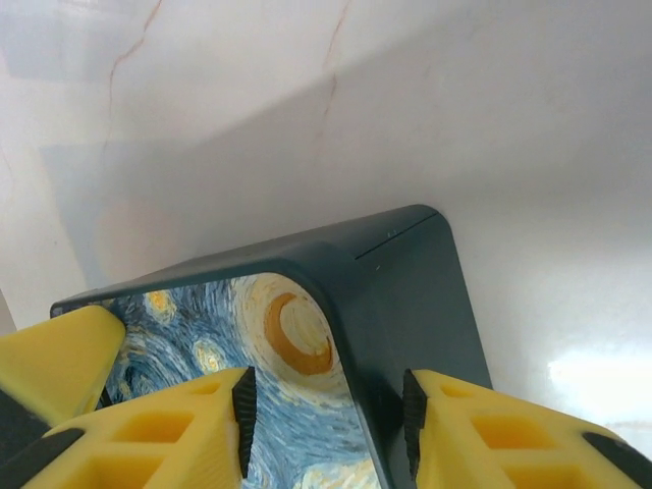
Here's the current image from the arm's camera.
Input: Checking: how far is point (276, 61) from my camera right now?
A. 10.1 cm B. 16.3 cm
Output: B. 16.3 cm
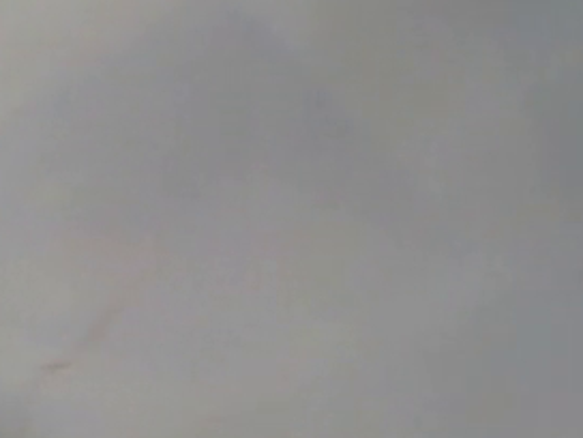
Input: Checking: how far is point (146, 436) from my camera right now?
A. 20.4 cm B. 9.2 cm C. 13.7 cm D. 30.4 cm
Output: D. 30.4 cm
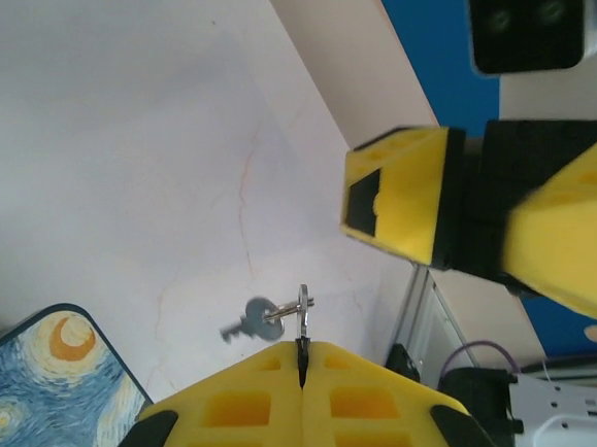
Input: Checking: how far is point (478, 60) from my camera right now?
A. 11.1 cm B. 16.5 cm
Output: B. 16.5 cm
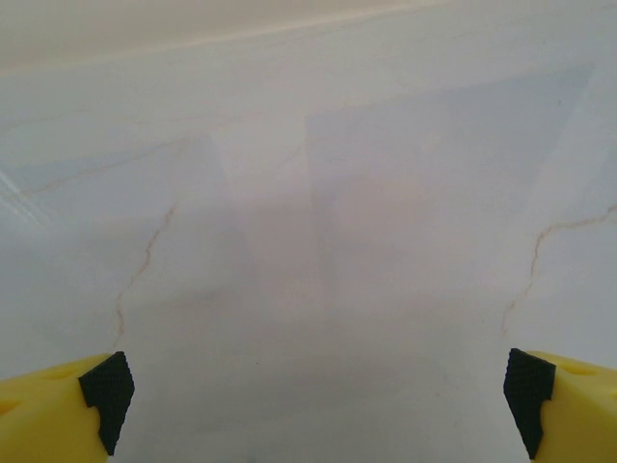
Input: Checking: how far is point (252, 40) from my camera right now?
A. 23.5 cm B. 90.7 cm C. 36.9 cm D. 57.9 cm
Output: C. 36.9 cm
